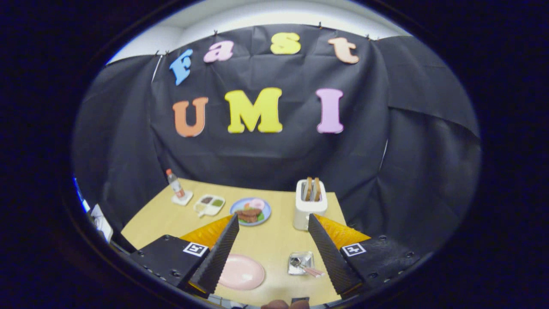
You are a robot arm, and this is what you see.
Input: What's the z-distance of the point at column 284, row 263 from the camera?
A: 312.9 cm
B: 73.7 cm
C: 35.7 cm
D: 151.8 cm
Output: C
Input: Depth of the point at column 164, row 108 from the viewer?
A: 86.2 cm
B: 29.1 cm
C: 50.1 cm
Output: A
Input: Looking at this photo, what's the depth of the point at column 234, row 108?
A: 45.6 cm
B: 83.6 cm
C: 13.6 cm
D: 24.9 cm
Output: B
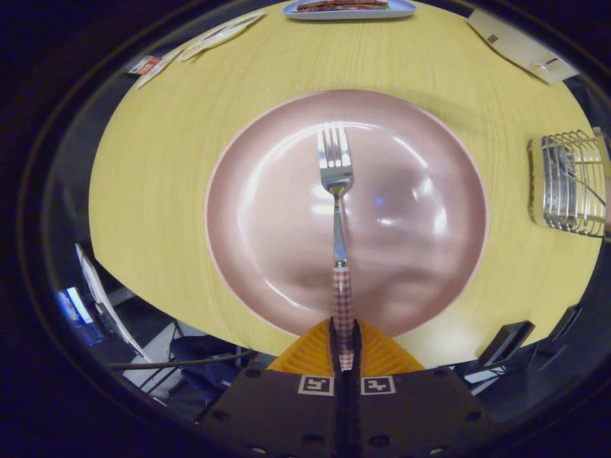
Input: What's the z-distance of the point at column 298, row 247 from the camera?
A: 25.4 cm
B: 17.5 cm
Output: B
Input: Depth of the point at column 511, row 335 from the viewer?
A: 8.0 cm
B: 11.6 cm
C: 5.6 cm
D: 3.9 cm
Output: B
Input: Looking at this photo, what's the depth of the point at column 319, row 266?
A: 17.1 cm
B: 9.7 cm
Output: A
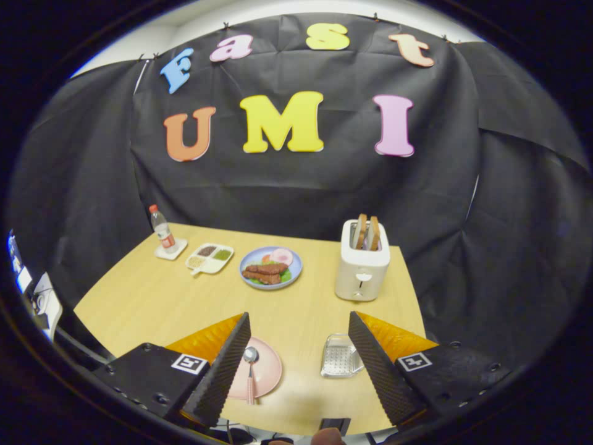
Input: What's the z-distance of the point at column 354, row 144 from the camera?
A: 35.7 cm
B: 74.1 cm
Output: B
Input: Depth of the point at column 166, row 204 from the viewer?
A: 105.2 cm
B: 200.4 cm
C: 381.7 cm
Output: A
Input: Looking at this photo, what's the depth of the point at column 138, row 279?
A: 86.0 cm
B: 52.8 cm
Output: B
